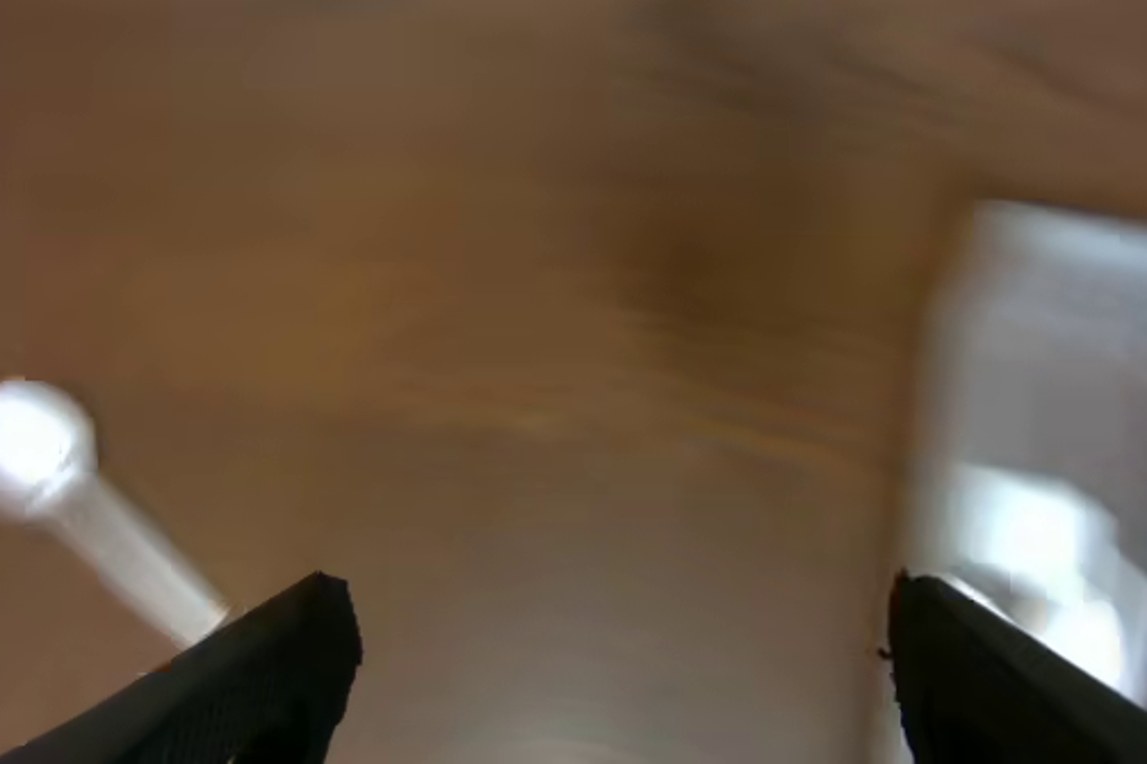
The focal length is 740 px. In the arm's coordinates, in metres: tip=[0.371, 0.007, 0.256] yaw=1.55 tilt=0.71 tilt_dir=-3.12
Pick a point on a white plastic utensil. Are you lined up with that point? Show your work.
White plastic utensil: pixel (23, 448)
Going straight down, the gripper lands at: (631, 567)
Gap right in the image ≈ -0.312 m
Gap up in the image ≈ 0.055 m
Image right, in the arm's axes = (cos(yaw), sin(yaw)) = (cos(1.55), sin(1.55)) = (0.021, 1.000)
Image up, in the arm's axes = (-sin(yaw), cos(yaw)) = (-1.000, 0.021)
Move = gap right * image right + gap up * image up = -0.312 * (0.021, 1.000) + 0.055 * (-1.000, 0.021) = (-0.062, -0.311) m
Target = tip + move = (0.371, 0.007) + (-0.062, -0.311) = (0.309, -0.304) m
Length of the move = sqrt((-0.062)^2 + (-0.311)^2) = 0.317 m
Lined up (within 0.02 m)? 0.317 >= 0.02, so no
